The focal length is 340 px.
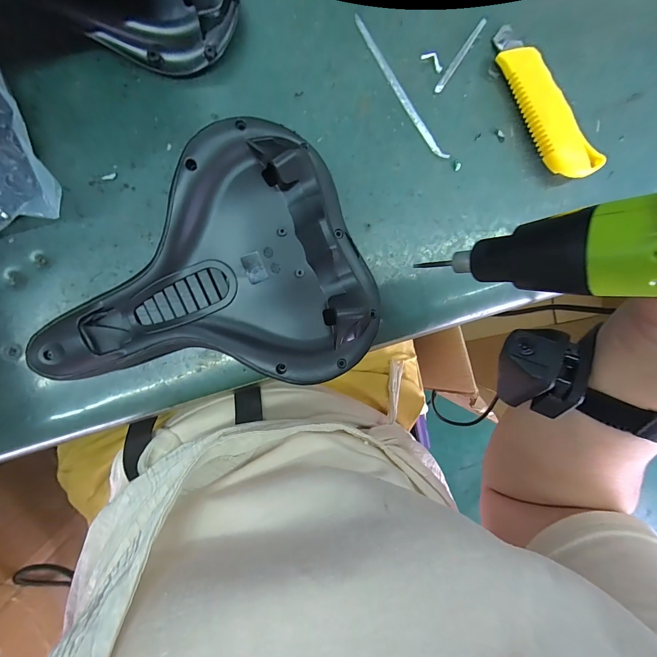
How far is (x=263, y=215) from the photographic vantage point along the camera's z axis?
24.3 centimetres

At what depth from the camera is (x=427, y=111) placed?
0.309 metres

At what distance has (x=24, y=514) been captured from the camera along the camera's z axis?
0.389 metres

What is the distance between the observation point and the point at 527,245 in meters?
0.173

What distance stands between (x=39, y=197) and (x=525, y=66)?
41.5cm

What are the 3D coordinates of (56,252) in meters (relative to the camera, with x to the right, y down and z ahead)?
(-0.224, -0.063, 0.276)

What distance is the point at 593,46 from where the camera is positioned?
326mm

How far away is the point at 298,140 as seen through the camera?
0.806ft

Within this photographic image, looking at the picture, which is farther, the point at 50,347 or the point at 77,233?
the point at 77,233

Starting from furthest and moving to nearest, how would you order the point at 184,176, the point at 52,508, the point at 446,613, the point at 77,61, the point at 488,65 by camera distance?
the point at 52,508 > the point at 488,65 > the point at 77,61 > the point at 184,176 > the point at 446,613

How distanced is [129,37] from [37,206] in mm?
148

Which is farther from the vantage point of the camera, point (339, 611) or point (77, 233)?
point (77, 233)

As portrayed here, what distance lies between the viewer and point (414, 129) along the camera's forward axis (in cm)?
30.9

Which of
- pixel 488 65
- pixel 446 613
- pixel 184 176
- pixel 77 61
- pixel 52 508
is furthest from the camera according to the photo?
pixel 52 508

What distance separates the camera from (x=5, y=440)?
0.276 metres

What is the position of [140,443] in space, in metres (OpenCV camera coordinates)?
(-0.170, 0.104, 0.299)

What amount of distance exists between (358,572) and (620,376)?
0.164 m

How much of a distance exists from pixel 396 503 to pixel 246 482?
0.094m

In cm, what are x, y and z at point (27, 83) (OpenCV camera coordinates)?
(-23.9, -19.4, 26.7)

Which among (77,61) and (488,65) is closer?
(77,61)

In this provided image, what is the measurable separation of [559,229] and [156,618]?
0.243 metres

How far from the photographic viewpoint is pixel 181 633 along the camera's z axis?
4.89 inches

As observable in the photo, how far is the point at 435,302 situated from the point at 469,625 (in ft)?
0.801
